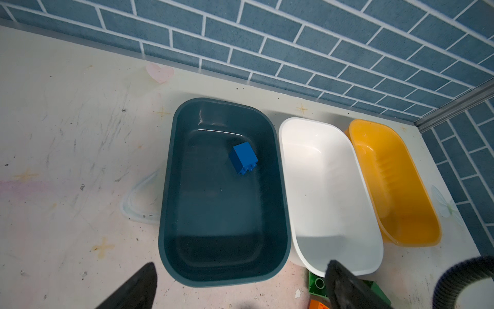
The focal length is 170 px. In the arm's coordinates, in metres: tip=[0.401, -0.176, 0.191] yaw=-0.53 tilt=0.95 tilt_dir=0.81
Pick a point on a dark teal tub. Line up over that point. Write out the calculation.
Dark teal tub: at (225, 237)
Spot straight below the gripper: (199, 261)
Gap right in the picture ≈ 0.035 m
Gap up in the picture ≈ 0.031 m
Picture right, in the arm's axes = (cos(yaw), sin(yaw)) = (cos(-0.53), sin(-0.53)) = (0.863, -0.506)
Picture up, in the arm's axes = (-sin(yaw), cos(yaw)) = (0.506, 0.863)
Move = gap right × picture right + gap up × picture up = 0.035 × (0.863, -0.506) + 0.031 × (0.506, 0.863) = (0.046, 0.009) m
New position = tip + move = (0.401, -0.176) + (0.046, 0.009) = (0.447, -0.167) m
Length of the move = √(0.046² + 0.009²) = 0.047 m
Already lined up (within 0.02 m)? 0.047 ≥ 0.02, so no
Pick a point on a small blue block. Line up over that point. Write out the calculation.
Small blue block: at (242, 157)
Spot straight below the gripper: (199, 261)
Gap right in the picture ≈ 0.053 m
Gap up in the picture ≈ 0.147 m
Picture right, in the arm's axes = (cos(yaw), sin(yaw)) = (cos(-0.53), sin(-0.53)) = (0.863, -0.506)
Picture up, in the arm's axes = (-sin(yaw), cos(yaw)) = (0.506, 0.863)
Move = gap right × picture right + gap up × picture up = 0.053 × (0.863, -0.506) + 0.147 × (0.506, 0.863) = (0.120, 0.100) m
New position = tip + move = (0.401, -0.176) + (0.120, 0.100) = (0.521, -0.076) m
Length of the move = √(0.120² + 0.100²) = 0.156 m
Already lined up (within 0.02 m)? 0.156 ≥ 0.02, so no
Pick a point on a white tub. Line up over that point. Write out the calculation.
White tub: at (333, 222)
Spot straight below the gripper: (199, 261)
Gap right in the picture ≈ 0.248 m
Gap up in the picture ≈ 0.060 m
Picture right, in the arm's axes = (cos(yaw), sin(yaw)) = (cos(-0.53), sin(-0.53)) = (0.863, -0.506)
Picture up, in the arm's axes = (-sin(yaw), cos(yaw)) = (0.506, 0.863)
Move = gap right × picture right + gap up × picture up = 0.248 × (0.863, -0.506) + 0.060 × (0.506, 0.863) = (0.244, -0.074) m
New position = tip + move = (0.401, -0.176) + (0.244, -0.074) = (0.645, -0.250) m
Length of the move = √(0.244² + (-0.074)²) = 0.255 m
Already lined up (within 0.02 m)? 0.255 ≥ 0.02, so no
